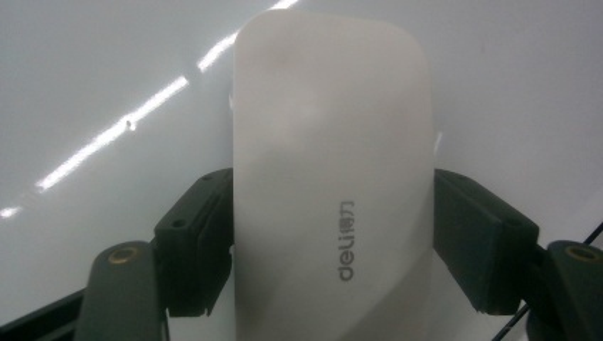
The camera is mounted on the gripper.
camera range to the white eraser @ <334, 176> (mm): 90
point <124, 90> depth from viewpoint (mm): 138
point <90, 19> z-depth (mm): 136
